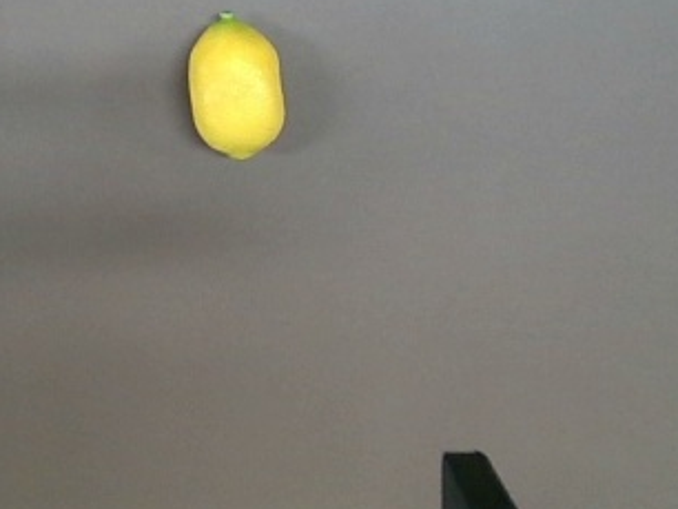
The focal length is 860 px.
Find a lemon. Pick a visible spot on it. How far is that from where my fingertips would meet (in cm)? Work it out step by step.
Where the fingertips would meet: pixel (192, 465), depth ≈ 16.4 cm
Lemon: pixel (235, 87), depth ≈ 52.5 cm
Ahead = object depth - fingertip depth = 52.5 - 16.4 = 36.1 cm
Right of the fingertips ≈ 0.3 cm
Down from the fingertips ≈ -10.0 cm
Total distance = √(ahead² + right² + down²) = √(36.1² + 0.3² + (-10.0)²) = 37.5 cm
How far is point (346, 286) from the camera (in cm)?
60.9
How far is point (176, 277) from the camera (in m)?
0.612
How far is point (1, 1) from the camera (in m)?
0.572
